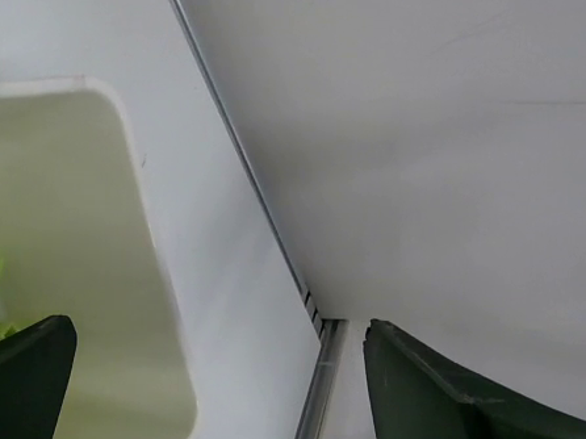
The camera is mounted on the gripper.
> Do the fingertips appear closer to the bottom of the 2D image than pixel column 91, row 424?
no
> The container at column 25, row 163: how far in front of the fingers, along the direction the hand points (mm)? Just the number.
78
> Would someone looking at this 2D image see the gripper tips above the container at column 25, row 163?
no
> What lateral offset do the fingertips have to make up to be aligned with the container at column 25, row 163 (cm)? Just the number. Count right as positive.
-7.5
